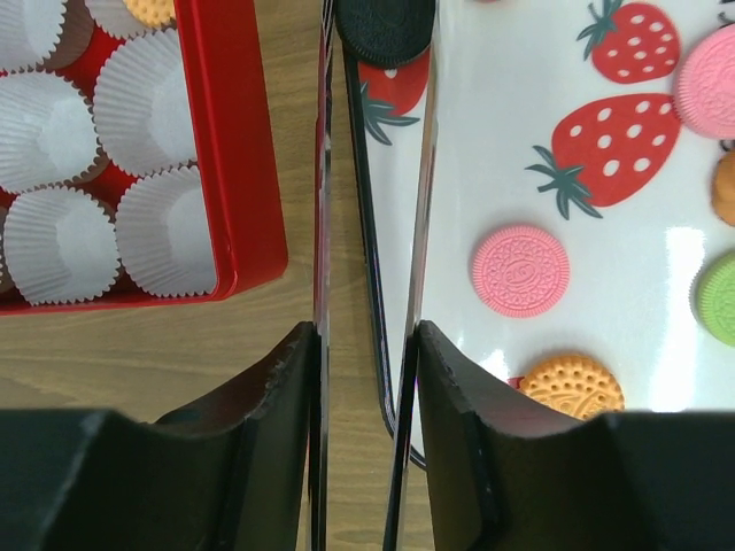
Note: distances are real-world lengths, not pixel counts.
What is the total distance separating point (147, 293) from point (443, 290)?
15.9 cm

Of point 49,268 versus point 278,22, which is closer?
point 278,22

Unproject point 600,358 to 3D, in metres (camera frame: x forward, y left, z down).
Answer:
(0.215, -0.110, 0.038)

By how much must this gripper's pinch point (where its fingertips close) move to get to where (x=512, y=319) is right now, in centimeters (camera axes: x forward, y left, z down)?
(7.3, -7.2, 0.2)

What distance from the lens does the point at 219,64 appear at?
192 mm

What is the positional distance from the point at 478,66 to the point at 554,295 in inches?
4.46

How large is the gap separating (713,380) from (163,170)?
0.927 ft

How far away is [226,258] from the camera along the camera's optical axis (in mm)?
194

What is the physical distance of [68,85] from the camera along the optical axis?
22.9 cm

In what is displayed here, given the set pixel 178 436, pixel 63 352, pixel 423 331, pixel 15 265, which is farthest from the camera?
pixel 63 352

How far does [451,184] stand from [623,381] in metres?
0.126

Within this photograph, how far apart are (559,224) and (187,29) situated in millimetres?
181

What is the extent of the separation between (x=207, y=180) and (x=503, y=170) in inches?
5.25

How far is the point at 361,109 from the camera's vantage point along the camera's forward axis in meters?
0.211

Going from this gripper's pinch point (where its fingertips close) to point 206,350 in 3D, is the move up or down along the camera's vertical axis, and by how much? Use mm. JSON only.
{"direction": "down", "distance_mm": 26}

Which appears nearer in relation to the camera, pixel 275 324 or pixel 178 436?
pixel 178 436

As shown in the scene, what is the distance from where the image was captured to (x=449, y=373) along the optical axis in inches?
3.83

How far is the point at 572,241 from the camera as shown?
210mm

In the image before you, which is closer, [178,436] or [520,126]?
[178,436]

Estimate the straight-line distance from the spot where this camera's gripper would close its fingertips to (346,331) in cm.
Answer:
10.0

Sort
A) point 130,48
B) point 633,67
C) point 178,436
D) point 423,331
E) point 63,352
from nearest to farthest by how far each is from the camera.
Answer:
point 178,436 < point 423,331 < point 633,67 < point 130,48 < point 63,352

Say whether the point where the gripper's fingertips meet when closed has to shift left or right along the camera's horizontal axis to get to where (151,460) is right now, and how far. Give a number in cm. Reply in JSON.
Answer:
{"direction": "left", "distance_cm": 2.0}

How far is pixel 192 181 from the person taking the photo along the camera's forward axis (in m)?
0.237

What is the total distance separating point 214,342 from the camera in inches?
10.62

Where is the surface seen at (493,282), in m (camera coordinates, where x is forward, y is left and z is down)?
(0.219, -0.059, 0.002)

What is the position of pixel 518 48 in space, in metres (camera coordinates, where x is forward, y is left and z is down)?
(0.202, -0.067, -0.104)

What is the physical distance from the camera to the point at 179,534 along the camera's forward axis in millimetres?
51
